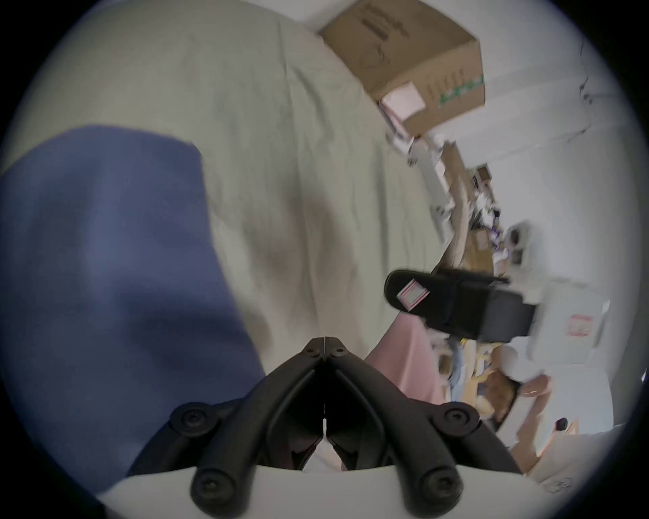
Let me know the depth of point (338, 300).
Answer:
~17.4 centimetres.
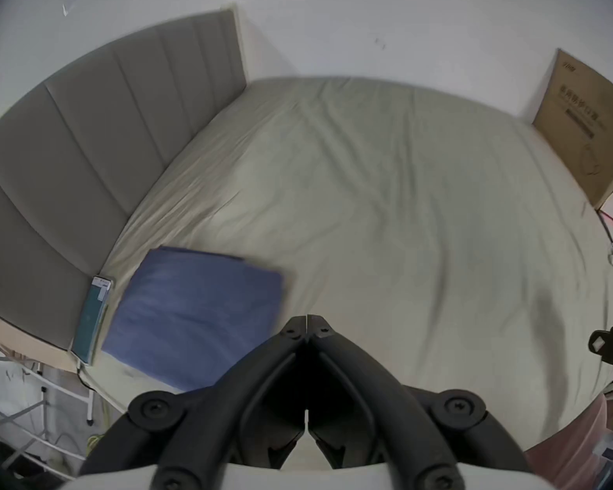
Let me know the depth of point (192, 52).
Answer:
~40.7 centimetres.
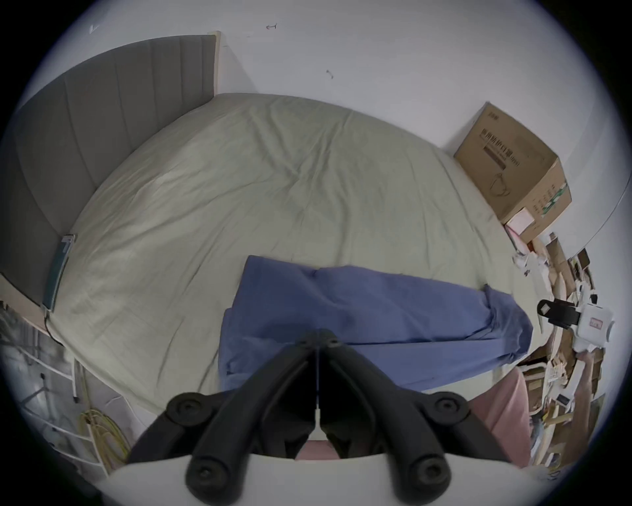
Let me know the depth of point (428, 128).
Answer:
~82.1 centimetres.
